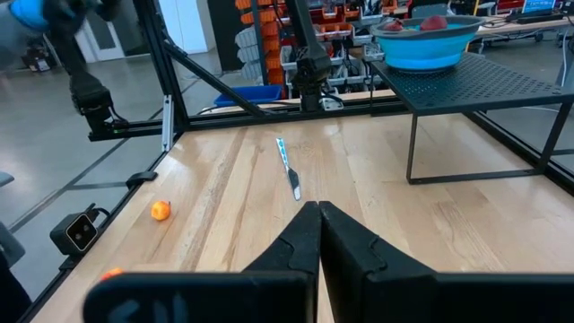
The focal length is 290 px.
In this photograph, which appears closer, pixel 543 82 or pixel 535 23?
pixel 543 82

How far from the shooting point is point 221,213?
1.561 feet

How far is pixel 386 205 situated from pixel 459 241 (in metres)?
0.110

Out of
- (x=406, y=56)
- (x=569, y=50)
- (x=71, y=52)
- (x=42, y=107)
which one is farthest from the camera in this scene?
(x=42, y=107)

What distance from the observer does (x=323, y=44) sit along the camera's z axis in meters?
2.149

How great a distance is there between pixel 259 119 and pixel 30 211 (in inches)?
86.30

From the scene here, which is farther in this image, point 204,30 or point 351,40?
point 204,30

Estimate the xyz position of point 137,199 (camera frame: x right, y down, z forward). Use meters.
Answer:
(-0.284, 0.071, 0.541)

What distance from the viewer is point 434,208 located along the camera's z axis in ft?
1.405

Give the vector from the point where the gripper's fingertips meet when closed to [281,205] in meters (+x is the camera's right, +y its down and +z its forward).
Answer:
(-0.022, 0.054, 0.367)

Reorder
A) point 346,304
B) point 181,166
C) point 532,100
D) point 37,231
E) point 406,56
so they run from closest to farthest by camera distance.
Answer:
point 346,304 → point 532,100 → point 406,56 → point 181,166 → point 37,231

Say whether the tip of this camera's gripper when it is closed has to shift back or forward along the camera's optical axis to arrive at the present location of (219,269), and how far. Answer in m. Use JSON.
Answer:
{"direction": "forward", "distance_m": 0.267}

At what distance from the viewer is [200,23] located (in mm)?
4836

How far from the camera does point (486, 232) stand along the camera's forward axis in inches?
14.85

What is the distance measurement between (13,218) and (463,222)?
267.6 centimetres

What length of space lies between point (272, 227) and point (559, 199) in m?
0.419

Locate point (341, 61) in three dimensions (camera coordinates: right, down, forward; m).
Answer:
(0.405, -0.769, 2.203)

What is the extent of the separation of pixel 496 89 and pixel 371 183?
9.40 inches

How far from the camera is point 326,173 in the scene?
54.2 centimetres

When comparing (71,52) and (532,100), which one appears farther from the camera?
(71,52)

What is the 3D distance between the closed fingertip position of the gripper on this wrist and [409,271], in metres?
0.054

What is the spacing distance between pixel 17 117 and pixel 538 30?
231.82 inches

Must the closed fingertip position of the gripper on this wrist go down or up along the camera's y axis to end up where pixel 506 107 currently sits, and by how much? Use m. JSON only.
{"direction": "up", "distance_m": 0.096}

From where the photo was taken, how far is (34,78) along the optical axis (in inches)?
207.50

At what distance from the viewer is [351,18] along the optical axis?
6.862ft

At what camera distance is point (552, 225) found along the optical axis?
374mm

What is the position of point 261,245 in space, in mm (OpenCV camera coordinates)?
(-38, 117, 405)
